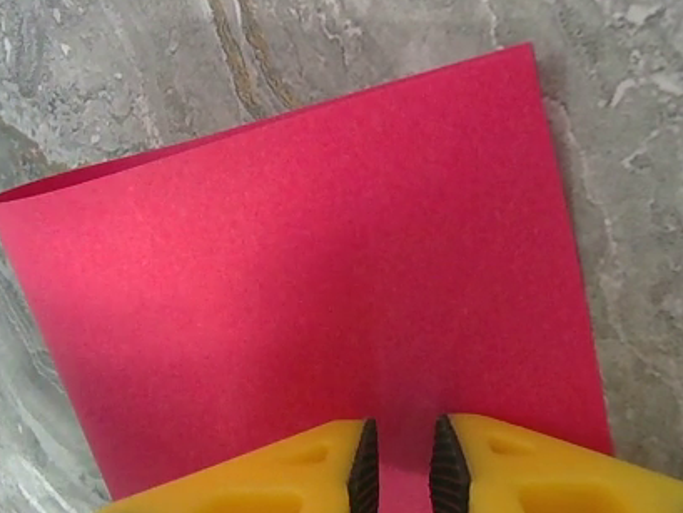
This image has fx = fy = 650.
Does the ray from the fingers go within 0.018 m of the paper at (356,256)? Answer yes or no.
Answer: no
